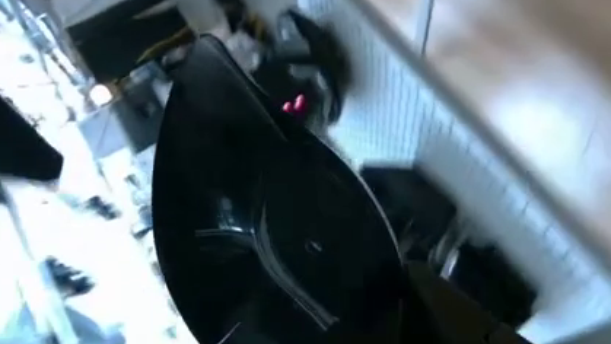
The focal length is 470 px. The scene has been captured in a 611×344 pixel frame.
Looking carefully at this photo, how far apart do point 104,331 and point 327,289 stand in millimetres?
3644

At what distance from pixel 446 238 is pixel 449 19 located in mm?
272

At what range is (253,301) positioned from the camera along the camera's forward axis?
11.7 cm

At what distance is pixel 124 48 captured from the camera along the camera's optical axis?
4133 mm

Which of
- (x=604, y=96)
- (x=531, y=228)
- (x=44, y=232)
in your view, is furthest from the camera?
(x=44, y=232)

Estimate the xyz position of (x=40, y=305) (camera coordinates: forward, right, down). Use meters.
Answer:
(3.275, -1.729, 0.885)

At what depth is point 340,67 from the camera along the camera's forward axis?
1.353 feet

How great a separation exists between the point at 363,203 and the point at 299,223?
1.6 cm

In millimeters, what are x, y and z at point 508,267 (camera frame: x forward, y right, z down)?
(297, 135, 63)

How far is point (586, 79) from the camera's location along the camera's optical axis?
1.172ft

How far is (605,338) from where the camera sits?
0.470 meters

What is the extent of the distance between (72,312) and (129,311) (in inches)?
13.68

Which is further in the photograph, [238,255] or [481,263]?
[481,263]

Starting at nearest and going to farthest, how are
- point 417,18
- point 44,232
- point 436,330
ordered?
point 436,330, point 417,18, point 44,232

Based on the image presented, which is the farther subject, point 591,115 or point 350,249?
point 591,115

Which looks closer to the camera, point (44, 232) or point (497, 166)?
point (497, 166)

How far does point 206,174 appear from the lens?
0.119 metres

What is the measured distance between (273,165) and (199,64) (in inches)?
1.18

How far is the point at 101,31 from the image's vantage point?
4.125 metres

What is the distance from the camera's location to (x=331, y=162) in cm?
10.9

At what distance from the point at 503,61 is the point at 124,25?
13.977 feet

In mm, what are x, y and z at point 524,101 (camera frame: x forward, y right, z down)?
(438, 212, -69)

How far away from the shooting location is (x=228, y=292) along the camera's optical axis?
11.9 cm
